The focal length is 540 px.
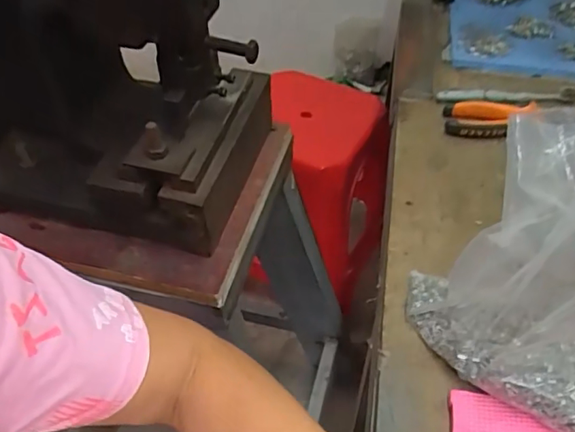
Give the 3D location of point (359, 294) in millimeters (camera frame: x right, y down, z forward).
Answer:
(163, 180, 1189)

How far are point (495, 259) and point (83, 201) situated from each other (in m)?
0.406

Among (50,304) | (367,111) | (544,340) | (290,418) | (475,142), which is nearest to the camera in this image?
(50,304)

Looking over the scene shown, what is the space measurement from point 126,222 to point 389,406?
329 millimetres

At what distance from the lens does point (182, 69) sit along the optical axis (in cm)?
55.3

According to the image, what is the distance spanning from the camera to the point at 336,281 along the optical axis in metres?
1.208

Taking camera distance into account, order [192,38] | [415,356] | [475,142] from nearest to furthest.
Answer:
1. [415,356]
2. [192,38]
3. [475,142]

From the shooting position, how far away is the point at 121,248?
591 mm

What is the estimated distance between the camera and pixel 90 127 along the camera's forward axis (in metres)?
0.598

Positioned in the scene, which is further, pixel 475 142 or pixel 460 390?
pixel 475 142

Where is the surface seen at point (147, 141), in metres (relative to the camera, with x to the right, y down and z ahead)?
(-0.133, -0.067, 0.531)

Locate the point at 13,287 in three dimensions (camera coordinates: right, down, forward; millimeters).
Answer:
(-127, 35, 250)

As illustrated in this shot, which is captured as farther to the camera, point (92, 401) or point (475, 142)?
point (475, 142)

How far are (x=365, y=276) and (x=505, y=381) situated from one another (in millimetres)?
797

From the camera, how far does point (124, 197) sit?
54.6 cm

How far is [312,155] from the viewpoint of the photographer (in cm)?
104.5

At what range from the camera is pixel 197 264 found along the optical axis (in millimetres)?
570

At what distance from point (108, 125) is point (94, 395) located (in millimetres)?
373

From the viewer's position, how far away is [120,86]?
0.561 meters

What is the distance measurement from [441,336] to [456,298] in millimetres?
35

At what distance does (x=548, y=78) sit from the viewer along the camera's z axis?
29.05 inches

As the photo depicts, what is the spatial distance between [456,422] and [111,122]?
452 mm
